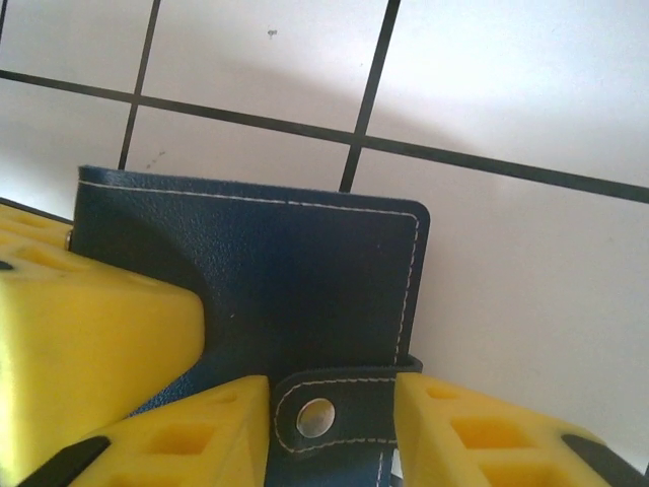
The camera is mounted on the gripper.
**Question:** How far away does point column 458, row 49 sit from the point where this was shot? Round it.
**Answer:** 5 inches.

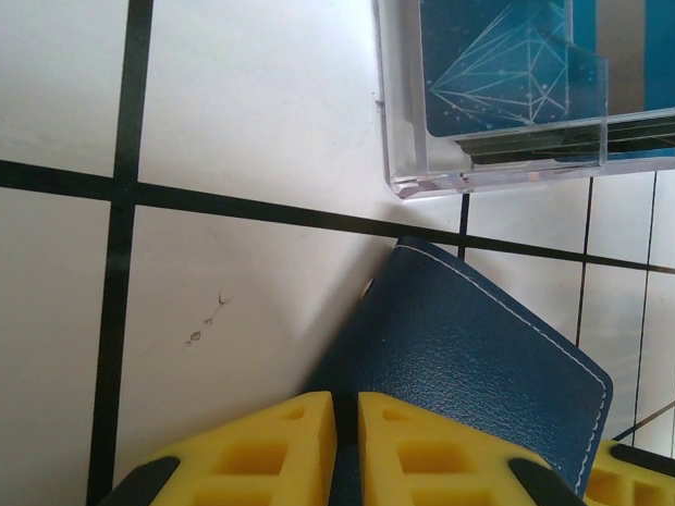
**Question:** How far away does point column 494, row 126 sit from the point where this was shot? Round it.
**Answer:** 4 inches.

